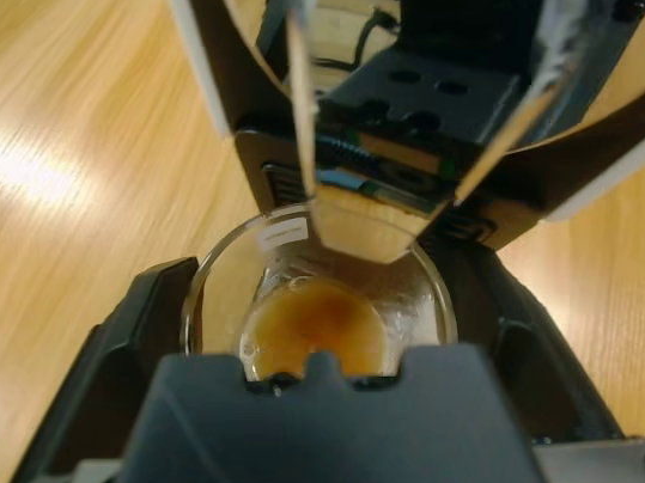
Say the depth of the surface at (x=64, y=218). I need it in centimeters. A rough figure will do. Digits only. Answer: 22
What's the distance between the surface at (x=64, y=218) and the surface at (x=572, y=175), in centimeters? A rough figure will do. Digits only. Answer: 25
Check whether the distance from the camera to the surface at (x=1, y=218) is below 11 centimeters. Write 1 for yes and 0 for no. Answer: 0
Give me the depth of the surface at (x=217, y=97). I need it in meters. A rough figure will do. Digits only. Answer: 0.09
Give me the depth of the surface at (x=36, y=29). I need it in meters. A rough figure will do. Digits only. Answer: 0.28
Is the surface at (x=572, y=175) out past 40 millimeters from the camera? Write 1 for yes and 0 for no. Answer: 1
